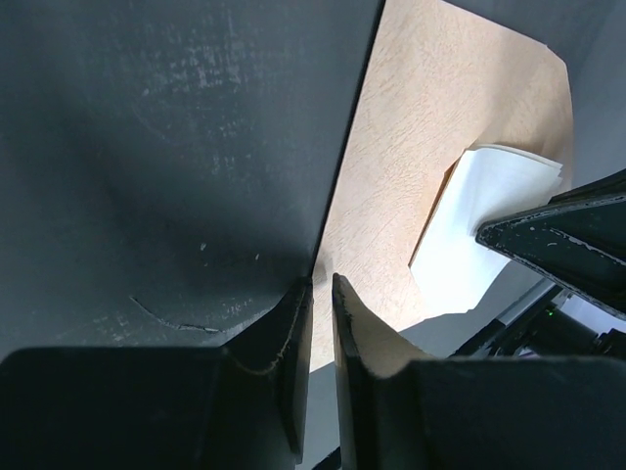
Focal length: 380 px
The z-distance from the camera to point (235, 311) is 13.4cm.
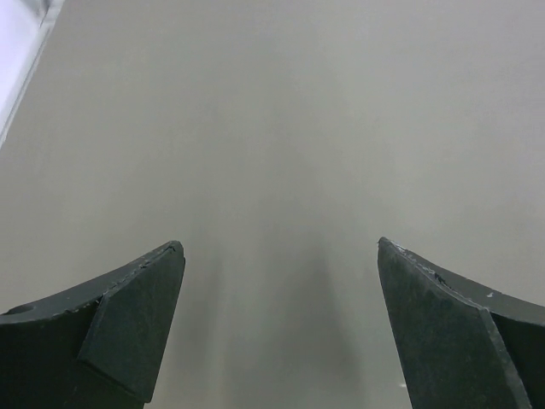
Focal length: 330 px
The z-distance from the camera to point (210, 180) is 24.5cm.
